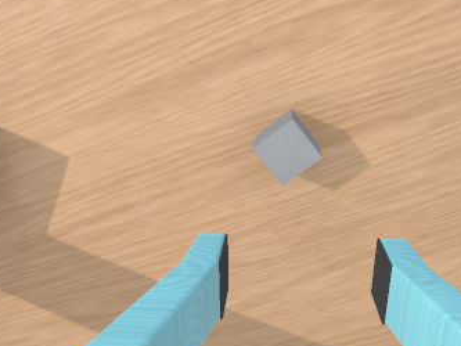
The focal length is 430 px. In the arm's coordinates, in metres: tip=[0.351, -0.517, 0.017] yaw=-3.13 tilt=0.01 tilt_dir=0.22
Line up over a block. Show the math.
Block: at (287, 147)
Spot straight below the gripper: (294, 169)
Gap right in the image ≈ -0.005 m
Gap up in the image ≈ 0.012 m
Image right, in the arm's axes = (cos(yaw), sin(yaw)) = (cos(-3.13), sin(-3.13)) = (-1.000, -0.012)
Image up, in the arm's axes = (-sin(yaw), cos(yaw)) = (0.012, -1.000)
Move = gap right × image right + gap up × image up = -0.005 × (-1.000, -0.012) + 0.012 × (0.012, -1.000) = (0.005, -0.012) m
Target = tip + move = (0.351, -0.517) + (0.005, -0.012) = (0.356, -0.529) m
Distance to move = √(0.005² + (-0.012)²) = 0.013 m
Already lined up (within 0.02 m)? 0.013 < 0.02, so yes
